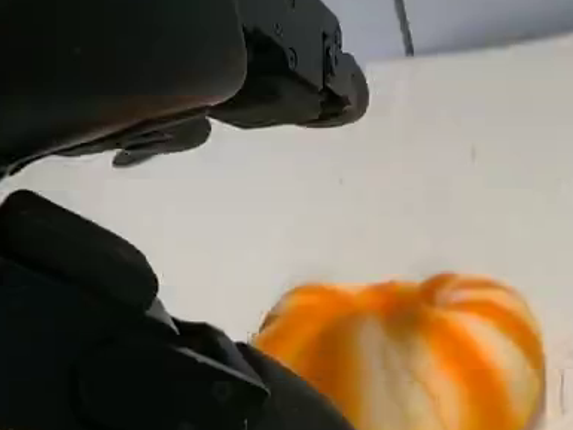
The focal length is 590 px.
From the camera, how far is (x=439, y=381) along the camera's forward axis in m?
0.17

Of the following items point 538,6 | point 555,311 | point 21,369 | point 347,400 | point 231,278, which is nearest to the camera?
point 21,369

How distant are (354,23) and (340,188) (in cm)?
18.0

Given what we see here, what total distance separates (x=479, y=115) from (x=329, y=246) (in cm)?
14.1

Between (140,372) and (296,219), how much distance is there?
26.9 centimetres

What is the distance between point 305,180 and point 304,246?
74 millimetres

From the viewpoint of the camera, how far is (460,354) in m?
0.18

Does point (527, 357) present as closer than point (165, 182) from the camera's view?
Yes

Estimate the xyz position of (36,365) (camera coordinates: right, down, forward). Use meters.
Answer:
(-0.035, 0.021, 0.079)

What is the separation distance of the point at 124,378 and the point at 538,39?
438 millimetres

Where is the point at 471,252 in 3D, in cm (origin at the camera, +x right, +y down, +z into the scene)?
(8.6, 1.8, 27.8)

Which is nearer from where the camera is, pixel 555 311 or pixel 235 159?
pixel 555 311

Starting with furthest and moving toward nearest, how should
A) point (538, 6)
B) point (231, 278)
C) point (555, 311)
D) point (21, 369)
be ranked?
point (538, 6) > point (231, 278) > point (555, 311) > point (21, 369)

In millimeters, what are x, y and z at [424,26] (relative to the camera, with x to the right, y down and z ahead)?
(105, -145, 461)

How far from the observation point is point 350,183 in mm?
365

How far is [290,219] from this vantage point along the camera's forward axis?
35.5 centimetres

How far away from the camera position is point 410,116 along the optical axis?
40.8 cm

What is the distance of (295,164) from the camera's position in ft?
1.35

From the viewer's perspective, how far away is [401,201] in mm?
331

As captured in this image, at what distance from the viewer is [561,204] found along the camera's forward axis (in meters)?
0.28

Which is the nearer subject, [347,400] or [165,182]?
[347,400]

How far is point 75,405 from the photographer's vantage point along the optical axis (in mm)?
82

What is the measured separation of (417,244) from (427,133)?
11.3 centimetres
